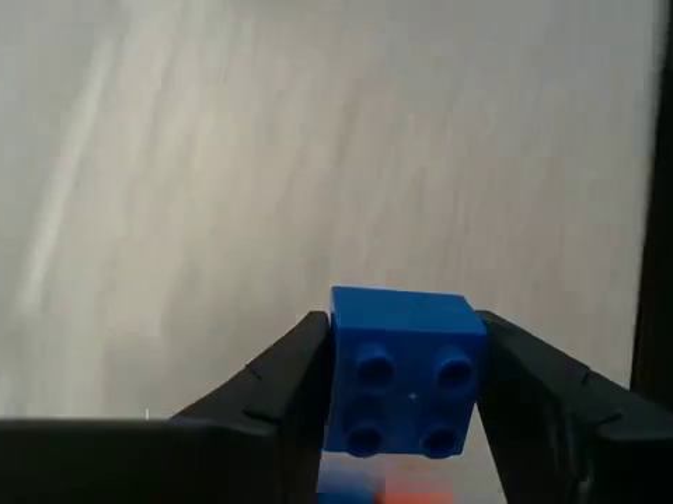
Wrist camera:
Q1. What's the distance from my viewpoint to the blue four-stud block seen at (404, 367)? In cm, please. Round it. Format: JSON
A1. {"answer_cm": 9}

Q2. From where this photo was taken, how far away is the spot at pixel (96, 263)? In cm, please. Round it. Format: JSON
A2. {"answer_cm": 19}

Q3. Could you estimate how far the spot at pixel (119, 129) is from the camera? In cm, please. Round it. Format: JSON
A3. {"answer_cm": 20}

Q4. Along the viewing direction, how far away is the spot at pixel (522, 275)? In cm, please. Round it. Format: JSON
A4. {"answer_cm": 26}

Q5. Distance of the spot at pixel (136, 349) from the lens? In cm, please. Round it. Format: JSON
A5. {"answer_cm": 19}

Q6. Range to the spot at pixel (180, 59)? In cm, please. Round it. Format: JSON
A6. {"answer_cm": 22}

